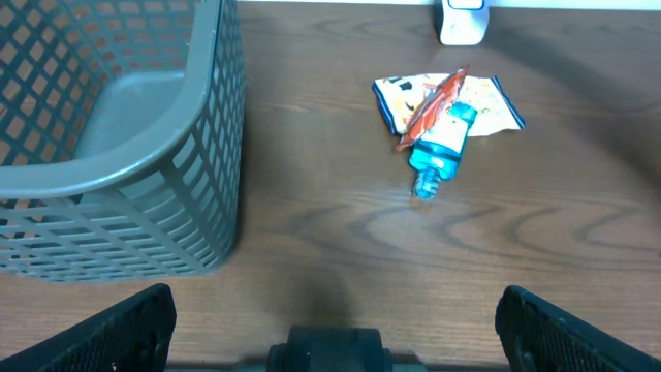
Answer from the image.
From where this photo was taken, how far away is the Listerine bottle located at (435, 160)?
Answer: Roughly 18.6 in.
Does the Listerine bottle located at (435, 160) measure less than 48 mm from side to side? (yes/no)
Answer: no
